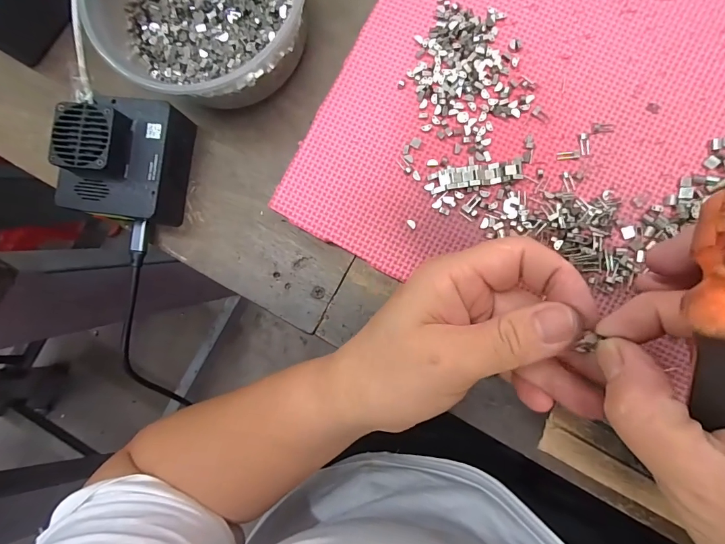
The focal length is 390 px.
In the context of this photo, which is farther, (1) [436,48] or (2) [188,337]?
(2) [188,337]

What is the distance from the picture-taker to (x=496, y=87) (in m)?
0.244

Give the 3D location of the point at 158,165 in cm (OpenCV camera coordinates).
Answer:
(-13.2, -6.9, 25.4)

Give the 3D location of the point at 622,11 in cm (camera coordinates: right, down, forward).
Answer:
(16.1, -16.2, 24.3)

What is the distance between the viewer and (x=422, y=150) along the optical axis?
249 mm

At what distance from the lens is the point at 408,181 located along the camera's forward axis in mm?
249

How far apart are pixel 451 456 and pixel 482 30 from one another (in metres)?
0.418

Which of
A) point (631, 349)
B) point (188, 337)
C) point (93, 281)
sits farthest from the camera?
point (188, 337)

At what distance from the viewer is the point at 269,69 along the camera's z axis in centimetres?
24.3

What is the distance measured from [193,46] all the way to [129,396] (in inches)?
47.80

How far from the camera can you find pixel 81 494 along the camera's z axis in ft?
0.779

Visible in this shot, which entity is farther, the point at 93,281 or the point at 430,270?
the point at 93,281

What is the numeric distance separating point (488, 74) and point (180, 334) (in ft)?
3.247

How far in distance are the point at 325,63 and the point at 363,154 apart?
8.4 cm

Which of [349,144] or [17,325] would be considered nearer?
[349,144]

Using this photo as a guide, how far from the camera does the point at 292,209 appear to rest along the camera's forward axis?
25.9 cm

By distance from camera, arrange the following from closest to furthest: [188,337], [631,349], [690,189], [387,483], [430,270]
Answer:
[631,349], [430,270], [690,189], [387,483], [188,337]

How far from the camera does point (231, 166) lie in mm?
282

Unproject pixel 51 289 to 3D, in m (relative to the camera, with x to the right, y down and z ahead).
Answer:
(-0.382, 0.021, 0.482)

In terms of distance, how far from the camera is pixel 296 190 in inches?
10.18

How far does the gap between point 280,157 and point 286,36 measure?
74 millimetres

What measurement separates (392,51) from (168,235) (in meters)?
0.199

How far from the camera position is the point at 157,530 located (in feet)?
0.694
